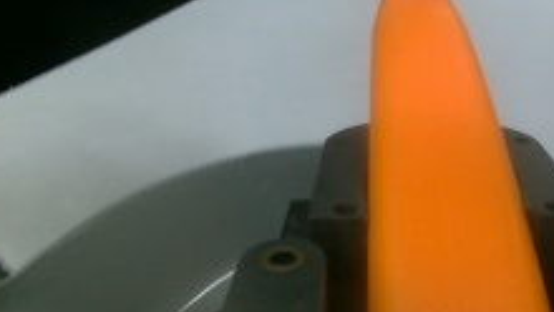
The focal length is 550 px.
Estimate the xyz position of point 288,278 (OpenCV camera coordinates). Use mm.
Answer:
(2, 15, 70)

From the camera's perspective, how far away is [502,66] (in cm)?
25.5

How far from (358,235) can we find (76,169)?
9.44 inches

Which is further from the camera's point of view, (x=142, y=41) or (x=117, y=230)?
(x=142, y=41)

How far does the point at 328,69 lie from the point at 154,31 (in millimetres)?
176

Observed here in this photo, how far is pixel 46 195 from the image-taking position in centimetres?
28.2

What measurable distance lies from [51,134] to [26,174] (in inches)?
1.42

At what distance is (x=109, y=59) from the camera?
403mm

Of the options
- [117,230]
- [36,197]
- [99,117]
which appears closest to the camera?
[117,230]

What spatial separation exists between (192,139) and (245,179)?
87 mm

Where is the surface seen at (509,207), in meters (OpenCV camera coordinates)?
(0.034, 0.008, 0.076)

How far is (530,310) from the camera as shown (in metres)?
0.064

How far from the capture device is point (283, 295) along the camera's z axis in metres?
0.066

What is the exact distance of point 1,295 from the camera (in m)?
0.181

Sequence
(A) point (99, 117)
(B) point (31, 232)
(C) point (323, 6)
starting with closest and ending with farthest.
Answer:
1. (B) point (31, 232)
2. (A) point (99, 117)
3. (C) point (323, 6)

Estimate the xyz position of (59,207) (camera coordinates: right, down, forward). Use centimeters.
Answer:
(-9.7, 2.3, 27.1)

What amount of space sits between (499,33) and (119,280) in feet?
0.726

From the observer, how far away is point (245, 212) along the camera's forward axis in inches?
8.09

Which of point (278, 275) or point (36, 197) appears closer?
point (278, 275)

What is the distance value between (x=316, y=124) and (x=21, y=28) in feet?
2.518

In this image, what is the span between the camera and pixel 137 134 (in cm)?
30.5

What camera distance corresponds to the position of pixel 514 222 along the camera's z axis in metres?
0.074

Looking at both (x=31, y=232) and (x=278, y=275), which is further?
(x=31, y=232)
